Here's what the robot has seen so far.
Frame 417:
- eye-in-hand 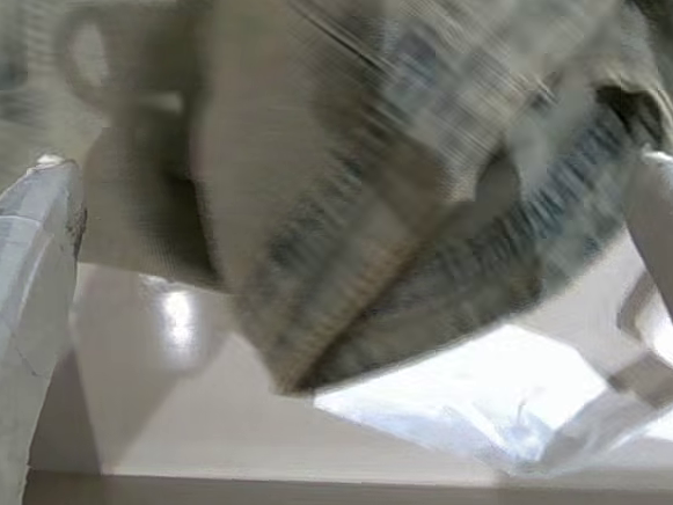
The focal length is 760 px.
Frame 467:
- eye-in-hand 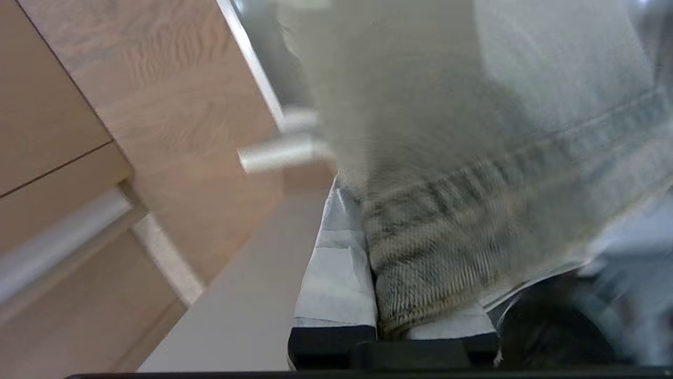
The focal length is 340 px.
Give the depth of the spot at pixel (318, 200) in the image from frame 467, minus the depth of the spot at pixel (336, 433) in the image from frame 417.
609 millimeters.
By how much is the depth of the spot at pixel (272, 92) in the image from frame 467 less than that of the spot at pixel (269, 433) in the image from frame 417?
159 millimeters.
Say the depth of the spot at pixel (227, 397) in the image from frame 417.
About 553 millimeters.
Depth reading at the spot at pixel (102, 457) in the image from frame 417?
About 592 millimeters.
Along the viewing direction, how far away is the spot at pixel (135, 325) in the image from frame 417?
About 546 millimeters.
